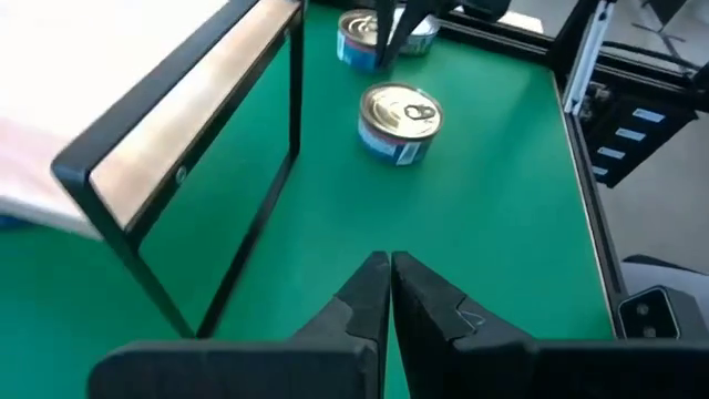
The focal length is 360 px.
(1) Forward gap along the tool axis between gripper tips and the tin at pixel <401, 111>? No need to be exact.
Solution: 28 cm
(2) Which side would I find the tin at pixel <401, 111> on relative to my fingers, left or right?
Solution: right
